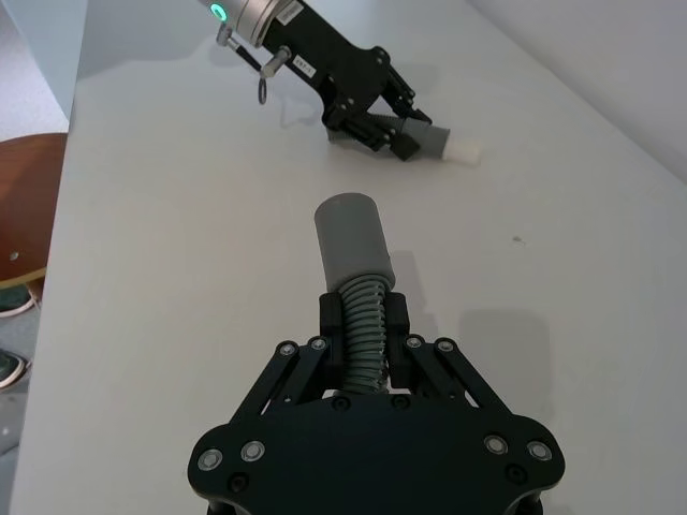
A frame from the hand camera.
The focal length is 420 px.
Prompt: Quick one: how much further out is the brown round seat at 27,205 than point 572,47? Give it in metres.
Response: 0.393

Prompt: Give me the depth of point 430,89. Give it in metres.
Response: 0.391

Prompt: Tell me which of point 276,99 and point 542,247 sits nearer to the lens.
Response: point 542,247

